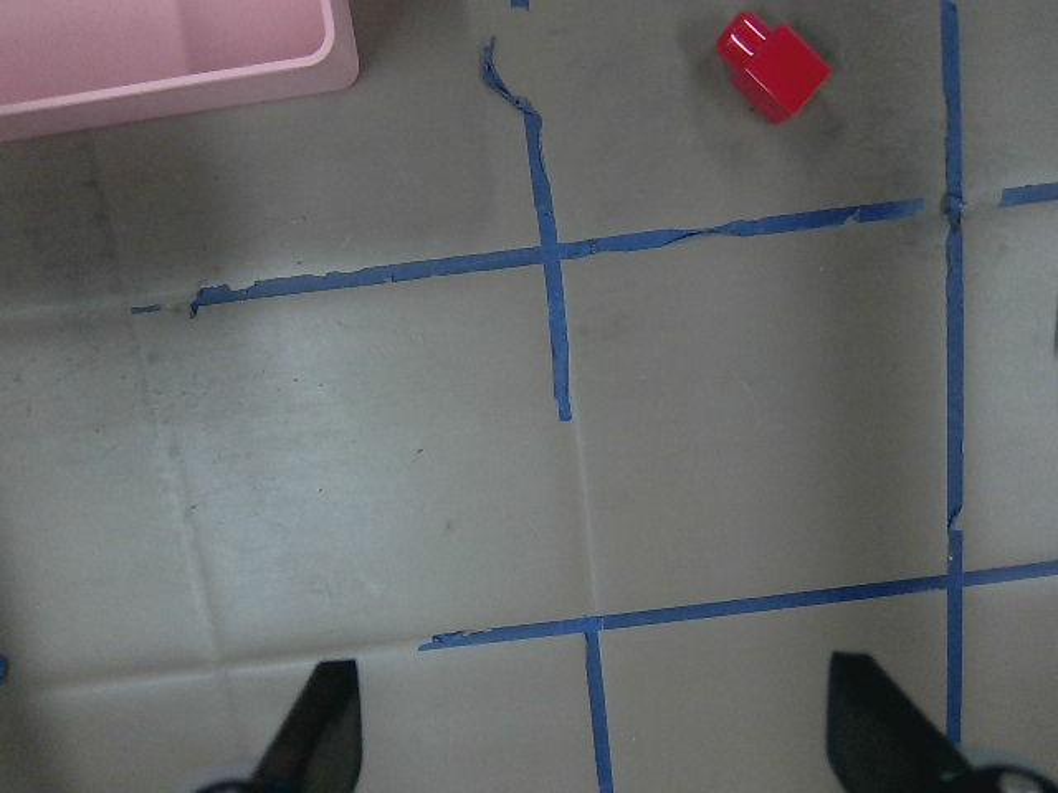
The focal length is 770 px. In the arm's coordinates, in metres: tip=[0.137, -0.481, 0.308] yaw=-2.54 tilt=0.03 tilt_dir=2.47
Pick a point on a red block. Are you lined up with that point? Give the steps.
Red block: at (781, 73)
Where the gripper would land: (548, 417)
Offset right in the image ≈ 0.125 m
Offset up in the image ≈ 0.188 m
Image right, in the arm's axes = (cos(yaw), sin(yaw)) = (cos(-2.54), sin(-2.54)) = (-0.824, -0.566)
Image up, in the arm's axes = (-sin(yaw), cos(yaw)) = (0.566, -0.824)
Move = offset right × image right + offset up × image up = 0.125 × (-0.824, -0.566) + 0.188 × (0.566, -0.824) = (0.003, -0.226) m
Goal = tip + move = (0.137, -0.481) + (0.003, -0.226) = (0.140, -0.707) m
Distance to move = √(0.003² + (-0.226)²) = 0.226 m
Lined up (within 0.02 m)? 0.226 ≥ 0.02, so no
